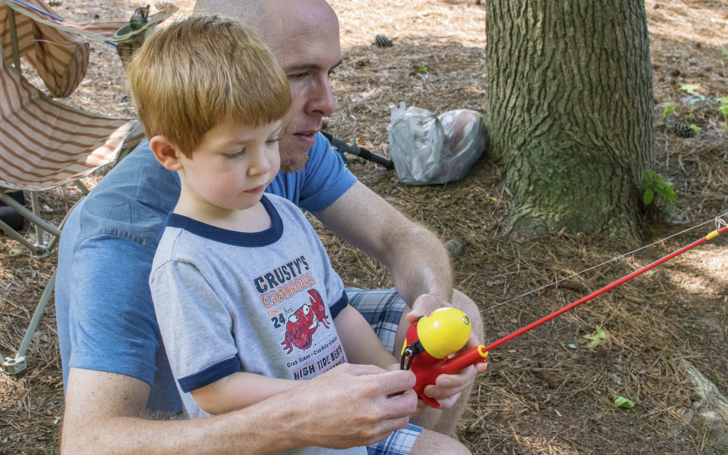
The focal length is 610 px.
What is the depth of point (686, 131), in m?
4.250
